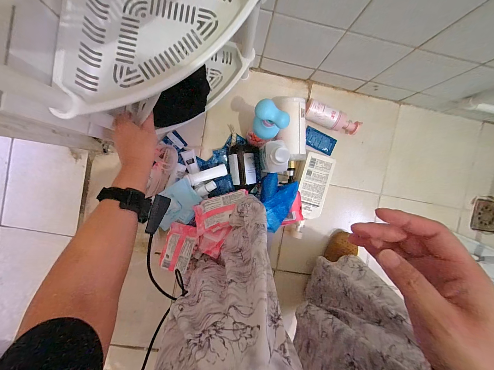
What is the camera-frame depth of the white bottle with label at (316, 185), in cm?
62.9
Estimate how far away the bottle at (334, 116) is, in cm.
62.9
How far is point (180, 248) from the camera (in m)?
0.572
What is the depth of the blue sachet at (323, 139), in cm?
65.9
